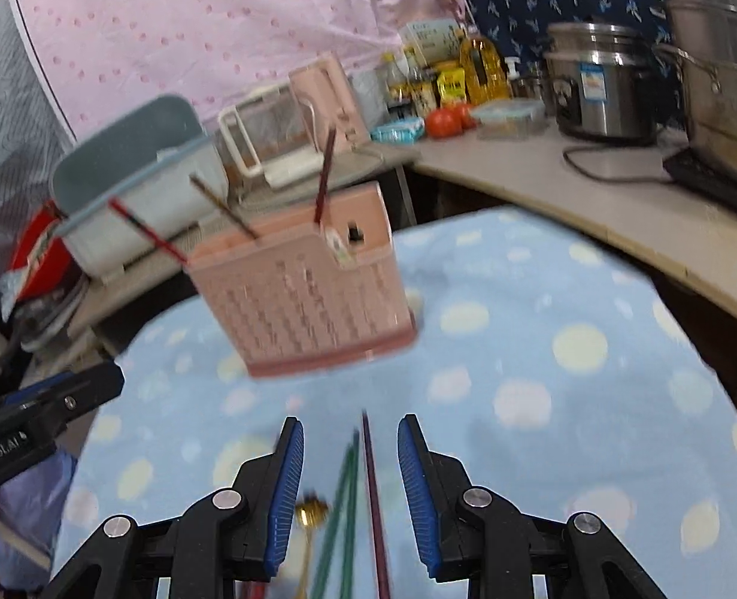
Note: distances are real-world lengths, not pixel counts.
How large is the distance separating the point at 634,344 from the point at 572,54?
609 mm

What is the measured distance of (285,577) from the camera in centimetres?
20.1

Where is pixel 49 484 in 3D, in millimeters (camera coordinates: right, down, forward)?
(-898, 493, 654)

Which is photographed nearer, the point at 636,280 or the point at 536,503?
the point at 536,503

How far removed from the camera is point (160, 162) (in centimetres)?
61.2

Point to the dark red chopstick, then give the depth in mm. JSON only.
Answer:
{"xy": [378, 540], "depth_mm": 210}

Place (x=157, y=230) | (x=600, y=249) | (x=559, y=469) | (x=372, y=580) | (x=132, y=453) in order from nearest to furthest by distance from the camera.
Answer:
(x=372, y=580), (x=559, y=469), (x=132, y=453), (x=600, y=249), (x=157, y=230)

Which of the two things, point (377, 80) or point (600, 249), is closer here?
point (600, 249)

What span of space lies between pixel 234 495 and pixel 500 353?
11.42 inches

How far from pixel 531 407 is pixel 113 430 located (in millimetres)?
472

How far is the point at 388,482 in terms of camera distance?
24.9cm

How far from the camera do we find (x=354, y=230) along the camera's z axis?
356 millimetres

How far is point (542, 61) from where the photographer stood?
3.005ft

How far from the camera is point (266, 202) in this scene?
716 millimetres

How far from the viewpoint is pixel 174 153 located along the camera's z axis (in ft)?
2.031

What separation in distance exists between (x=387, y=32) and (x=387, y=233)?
104.6cm

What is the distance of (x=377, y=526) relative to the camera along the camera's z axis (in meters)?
0.220

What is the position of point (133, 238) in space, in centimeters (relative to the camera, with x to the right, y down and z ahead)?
(-49.0, -14.1, 66.5)

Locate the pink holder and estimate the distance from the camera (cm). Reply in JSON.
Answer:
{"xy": [306, 295], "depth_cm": 32.3}
